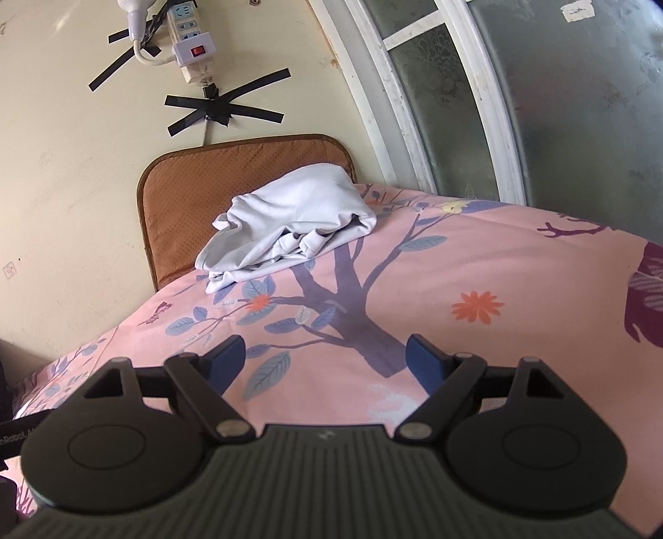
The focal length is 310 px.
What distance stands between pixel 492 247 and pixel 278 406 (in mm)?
190

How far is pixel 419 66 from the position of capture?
0.403 metres

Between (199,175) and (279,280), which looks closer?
(279,280)

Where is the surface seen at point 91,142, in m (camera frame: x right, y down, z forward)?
(-0.386, -0.204, 0.369)

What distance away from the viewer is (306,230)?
30.0 centimetres

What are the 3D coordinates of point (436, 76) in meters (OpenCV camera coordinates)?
(0.177, -0.294, 0.387)

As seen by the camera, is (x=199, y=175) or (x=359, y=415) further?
(x=199, y=175)

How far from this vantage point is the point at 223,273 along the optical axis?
1.106ft

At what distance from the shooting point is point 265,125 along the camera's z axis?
0.483 meters

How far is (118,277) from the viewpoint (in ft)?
1.460

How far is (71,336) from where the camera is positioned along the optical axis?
42.1 centimetres

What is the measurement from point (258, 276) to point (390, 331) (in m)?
0.179

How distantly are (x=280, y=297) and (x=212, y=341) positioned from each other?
3.03 inches

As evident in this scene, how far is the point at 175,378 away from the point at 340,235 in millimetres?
250

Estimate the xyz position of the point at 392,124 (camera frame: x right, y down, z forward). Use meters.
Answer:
(0.131, -0.266, 0.523)

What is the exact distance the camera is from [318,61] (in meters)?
0.484

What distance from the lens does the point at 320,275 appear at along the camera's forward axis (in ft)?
0.949

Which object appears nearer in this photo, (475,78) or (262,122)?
(475,78)

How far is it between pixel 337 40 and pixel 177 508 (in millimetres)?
619

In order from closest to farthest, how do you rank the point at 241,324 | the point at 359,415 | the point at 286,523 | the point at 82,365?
the point at 286,523 < the point at 359,415 < the point at 241,324 < the point at 82,365

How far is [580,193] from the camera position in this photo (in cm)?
25.3

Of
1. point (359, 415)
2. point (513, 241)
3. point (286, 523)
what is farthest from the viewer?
point (513, 241)

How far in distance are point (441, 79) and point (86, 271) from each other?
2.188 ft
